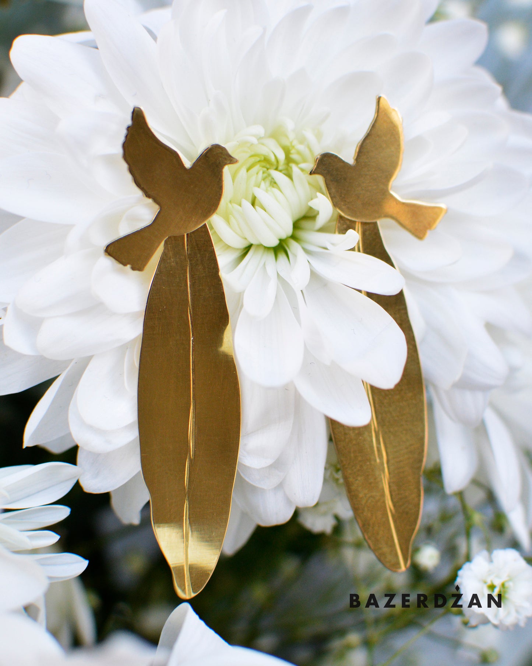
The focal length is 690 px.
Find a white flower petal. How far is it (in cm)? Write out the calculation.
Pixel: (357, 332)
Opposite edges: (310, 278), (398, 380)
Size in pixels = sqrt((398 - 310)^2 + (380 - 278)^2) = 135 px
Physical size: about 2.2 cm
Distance = focal length * physical size / size in pixels = 690 * 2.2 / 135 = 11.2 cm
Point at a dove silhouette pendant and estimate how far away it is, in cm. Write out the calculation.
Pixel: (182, 358)
Opposite edges: (139, 108), (198, 591)
Size in pixels = sqrt((198 - 139)^2 + (591 - 108)^2) = 487 px
Physical size: about 7.9 cm
Distance = focal length * physical size / size in pixels = 690 * 7.9 / 487 = 11.2 cm
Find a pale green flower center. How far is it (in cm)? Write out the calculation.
Pixel: (271, 189)
Opposite edges: (244, 248), (293, 132)
Size in pixels = sqrt((293 - 244)^2 + (248 - 132)^2) = 126 px
Physical size: about 2.1 cm
Distance = focal length * physical size / size in pixels = 690 * 2.1 / 126 = 11.5 cm
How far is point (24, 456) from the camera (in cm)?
16.3
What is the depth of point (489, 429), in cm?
13.7
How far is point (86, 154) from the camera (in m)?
0.103
